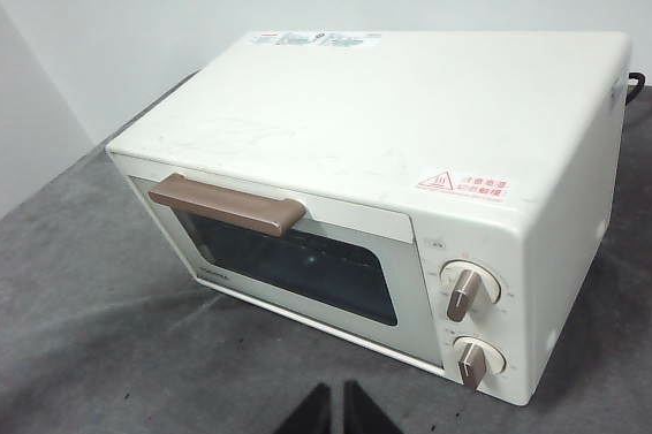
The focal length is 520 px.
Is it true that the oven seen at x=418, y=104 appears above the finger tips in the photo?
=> Yep.
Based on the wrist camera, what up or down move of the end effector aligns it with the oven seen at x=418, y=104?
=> Approximately 5.2 cm up.
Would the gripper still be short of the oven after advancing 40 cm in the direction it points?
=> Nope.
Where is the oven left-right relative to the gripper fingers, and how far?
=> It's 5.7 cm to the right.
